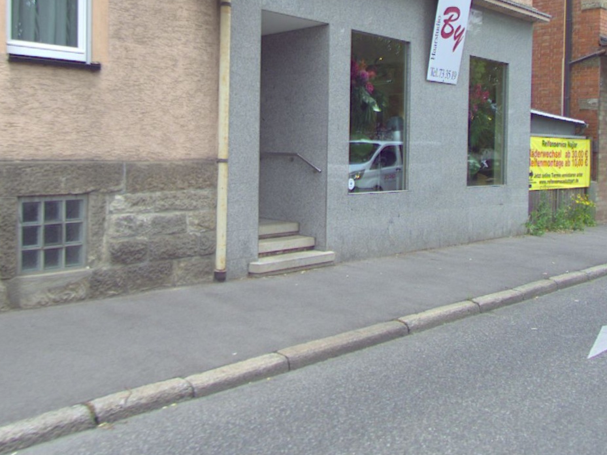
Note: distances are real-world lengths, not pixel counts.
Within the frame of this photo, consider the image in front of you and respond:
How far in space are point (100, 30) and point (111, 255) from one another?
203 centimetres

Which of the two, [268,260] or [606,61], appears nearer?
[268,260]

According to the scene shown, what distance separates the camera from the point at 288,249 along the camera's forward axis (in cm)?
807

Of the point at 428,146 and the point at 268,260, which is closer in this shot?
the point at 268,260

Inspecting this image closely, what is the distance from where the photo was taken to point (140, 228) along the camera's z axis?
615 centimetres

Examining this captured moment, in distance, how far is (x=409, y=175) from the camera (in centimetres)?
969

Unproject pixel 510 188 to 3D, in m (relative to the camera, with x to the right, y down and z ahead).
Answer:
(3.58, -0.68, 12.13)

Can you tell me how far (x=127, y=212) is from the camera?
601 cm

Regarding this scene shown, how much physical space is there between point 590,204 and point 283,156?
8.86m

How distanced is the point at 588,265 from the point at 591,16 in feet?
25.8

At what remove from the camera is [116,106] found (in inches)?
231

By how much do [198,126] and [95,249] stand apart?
5.56 feet

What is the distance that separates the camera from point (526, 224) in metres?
12.7

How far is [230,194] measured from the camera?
7.00m

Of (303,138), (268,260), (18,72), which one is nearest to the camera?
(18,72)

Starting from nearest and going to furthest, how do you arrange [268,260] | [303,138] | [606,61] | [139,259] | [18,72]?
[18,72], [139,259], [268,260], [303,138], [606,61]

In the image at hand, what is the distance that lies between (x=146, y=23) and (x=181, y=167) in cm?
142

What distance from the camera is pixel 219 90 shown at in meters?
6.78

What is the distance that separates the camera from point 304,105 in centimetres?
845

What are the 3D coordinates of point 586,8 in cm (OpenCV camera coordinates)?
(621, -473, 1520)

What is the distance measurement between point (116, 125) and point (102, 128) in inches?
6.3

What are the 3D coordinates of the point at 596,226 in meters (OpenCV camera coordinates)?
(5.81, -0.06, 14.24)

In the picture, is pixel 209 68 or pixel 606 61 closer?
pixel 209 68
